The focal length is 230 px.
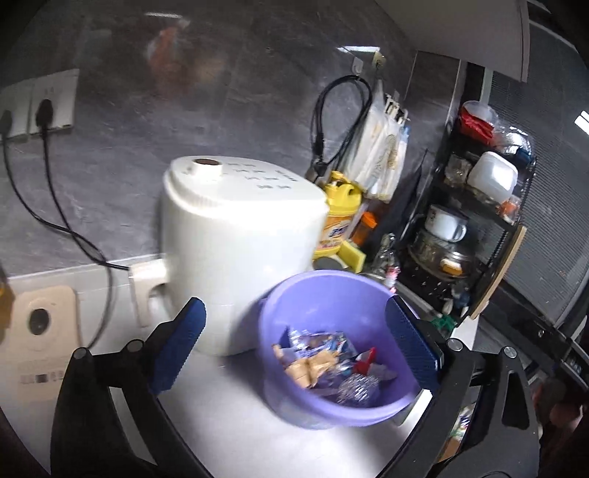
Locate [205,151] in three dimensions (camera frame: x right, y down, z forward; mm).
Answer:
(-156, -150, 357)

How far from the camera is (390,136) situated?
1.720 feet

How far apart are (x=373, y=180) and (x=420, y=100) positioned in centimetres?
37.6

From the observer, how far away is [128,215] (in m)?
0.317

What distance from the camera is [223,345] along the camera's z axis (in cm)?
28.5

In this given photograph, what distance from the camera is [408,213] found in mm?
667

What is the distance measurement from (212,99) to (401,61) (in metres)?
0.623

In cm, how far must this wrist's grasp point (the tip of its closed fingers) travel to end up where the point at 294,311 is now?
16.5

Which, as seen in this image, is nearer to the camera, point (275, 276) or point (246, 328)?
point (275, 276)

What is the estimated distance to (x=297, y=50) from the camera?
336mm

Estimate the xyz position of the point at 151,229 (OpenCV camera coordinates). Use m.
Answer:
(-0.265, -0.013, 0.363)

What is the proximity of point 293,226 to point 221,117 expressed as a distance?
0.254m

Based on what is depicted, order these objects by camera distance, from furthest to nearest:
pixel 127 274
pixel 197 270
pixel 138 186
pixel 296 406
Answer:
pixel 127 274, pixel 138 186, pixel 197 270, pixel 296 406

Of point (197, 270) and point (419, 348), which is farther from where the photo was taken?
point (197, 270)

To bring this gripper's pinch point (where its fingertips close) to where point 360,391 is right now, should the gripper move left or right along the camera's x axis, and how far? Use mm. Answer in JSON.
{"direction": "right", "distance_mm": 73}

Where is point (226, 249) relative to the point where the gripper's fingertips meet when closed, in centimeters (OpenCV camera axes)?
(-6.4, -2.3, 7.7)

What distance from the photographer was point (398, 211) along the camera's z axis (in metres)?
0.677

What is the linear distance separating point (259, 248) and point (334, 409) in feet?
0.539

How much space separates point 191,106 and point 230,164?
0.130 m

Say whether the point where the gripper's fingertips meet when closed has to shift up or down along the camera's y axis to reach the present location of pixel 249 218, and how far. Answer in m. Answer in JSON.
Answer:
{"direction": "up", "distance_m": 0.051}

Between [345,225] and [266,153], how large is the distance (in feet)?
0.986

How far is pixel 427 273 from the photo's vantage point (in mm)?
582

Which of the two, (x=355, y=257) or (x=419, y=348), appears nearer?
(x=419, y=348)

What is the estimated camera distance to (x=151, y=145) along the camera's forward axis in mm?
288

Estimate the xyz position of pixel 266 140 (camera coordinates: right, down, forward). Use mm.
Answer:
(-55, -192, 424)

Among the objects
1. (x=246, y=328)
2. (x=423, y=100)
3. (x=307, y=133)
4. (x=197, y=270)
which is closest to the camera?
(x=197, y=270)

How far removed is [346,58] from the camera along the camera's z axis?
406mm
